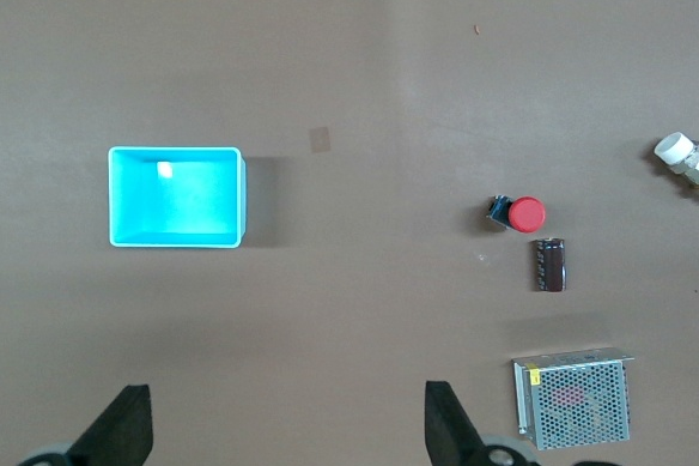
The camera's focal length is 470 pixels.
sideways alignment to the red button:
right by 22.7 centimeters
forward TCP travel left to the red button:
32.5 centimeters
